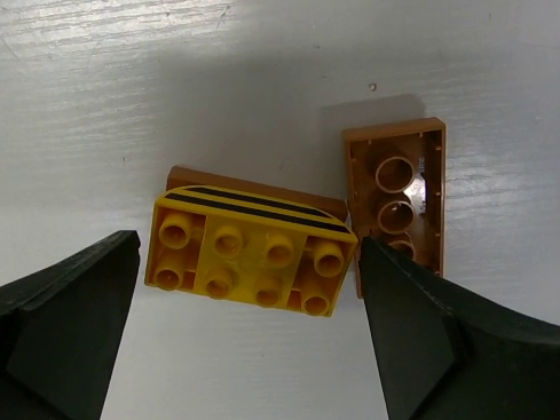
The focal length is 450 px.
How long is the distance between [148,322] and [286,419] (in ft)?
0.276

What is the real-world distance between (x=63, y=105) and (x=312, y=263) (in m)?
0.098

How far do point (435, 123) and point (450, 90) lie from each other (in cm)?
1.5

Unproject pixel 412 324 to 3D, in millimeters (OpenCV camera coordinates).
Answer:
(28, 24, 97)

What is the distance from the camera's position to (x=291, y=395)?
0.210 metres

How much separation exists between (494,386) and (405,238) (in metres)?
0.098

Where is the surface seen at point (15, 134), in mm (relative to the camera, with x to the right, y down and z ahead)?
(-91, -26, 150)

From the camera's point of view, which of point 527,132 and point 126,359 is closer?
point 527,132

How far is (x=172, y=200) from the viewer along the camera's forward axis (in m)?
0.135

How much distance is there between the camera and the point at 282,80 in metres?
0.144

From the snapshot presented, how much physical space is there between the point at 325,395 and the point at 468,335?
15.3 cm

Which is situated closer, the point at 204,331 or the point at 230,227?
the point at 230,227

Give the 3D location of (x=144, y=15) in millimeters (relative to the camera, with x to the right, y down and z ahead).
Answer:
(-42, -60, 134)

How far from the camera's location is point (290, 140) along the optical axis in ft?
0.504

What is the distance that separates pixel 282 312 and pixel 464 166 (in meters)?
0.091

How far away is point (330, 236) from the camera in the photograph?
0.139 meters

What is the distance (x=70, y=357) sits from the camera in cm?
9.9

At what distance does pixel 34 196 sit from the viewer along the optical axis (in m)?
0.161

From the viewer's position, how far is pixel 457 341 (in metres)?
0.075

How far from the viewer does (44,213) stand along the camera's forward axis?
0.165 m

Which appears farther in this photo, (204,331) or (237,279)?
(204,331)
